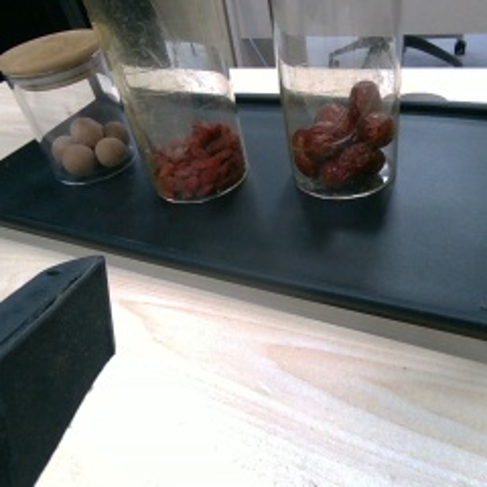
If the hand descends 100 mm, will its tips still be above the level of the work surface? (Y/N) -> N
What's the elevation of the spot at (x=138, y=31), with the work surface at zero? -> 111 mm
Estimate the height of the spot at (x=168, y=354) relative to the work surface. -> 0 mm
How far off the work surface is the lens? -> 160 mm
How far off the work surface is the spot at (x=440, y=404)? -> 0 mm
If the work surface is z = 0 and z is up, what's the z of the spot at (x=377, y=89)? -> 71 mm
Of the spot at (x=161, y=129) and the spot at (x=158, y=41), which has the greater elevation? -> the spot at (x=158, y=41)
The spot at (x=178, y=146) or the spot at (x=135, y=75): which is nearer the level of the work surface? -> the spot at (x=178, y=146)
